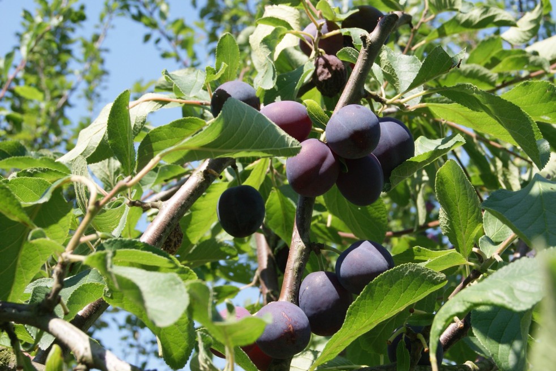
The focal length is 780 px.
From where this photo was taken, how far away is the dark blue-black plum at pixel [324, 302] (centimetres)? About 48.3 cm from the camera.
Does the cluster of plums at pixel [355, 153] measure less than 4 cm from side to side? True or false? false
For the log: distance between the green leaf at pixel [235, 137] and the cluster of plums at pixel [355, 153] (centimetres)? It's about 9.0 cm.
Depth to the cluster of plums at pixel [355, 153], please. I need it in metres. About 0.484 m.
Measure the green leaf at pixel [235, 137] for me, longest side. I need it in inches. Somewhere around 2.9 in.
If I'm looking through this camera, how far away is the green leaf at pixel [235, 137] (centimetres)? Around 42.9 cm.
